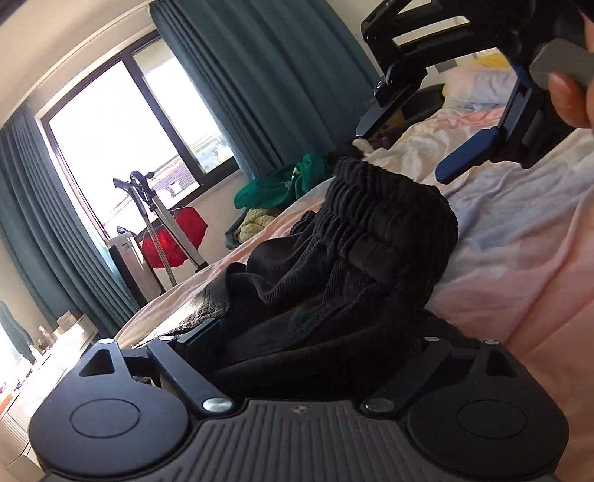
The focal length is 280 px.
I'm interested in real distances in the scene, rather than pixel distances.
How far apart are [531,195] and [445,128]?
466mm

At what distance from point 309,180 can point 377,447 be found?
4.473ft

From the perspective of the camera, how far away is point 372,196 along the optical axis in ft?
0.44

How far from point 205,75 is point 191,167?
0.65m

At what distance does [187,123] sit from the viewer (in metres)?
1.64

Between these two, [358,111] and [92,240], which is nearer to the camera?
[92,240]

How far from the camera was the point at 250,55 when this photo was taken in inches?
57.29

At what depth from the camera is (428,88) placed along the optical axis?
4.487 ft

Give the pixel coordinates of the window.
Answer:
(123, 137)

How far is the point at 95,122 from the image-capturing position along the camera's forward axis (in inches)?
58.14

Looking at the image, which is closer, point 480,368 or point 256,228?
point 480,368

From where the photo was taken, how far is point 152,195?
1.08m

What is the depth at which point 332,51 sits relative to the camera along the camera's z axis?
1.60 m

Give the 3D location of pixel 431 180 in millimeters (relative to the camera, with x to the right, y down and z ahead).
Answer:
(209, -126, 392)

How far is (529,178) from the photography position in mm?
233

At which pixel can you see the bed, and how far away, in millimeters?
(520, 260), 152 millimeters

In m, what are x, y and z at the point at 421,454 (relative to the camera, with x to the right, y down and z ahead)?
(0.025, 0.040, 0.042)

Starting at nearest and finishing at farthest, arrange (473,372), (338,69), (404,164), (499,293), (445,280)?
(473,372)
(499,293)
(445,280)
(404,164)
(338,69)

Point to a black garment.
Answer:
(356, 267)

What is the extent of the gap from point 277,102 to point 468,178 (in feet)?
5.20
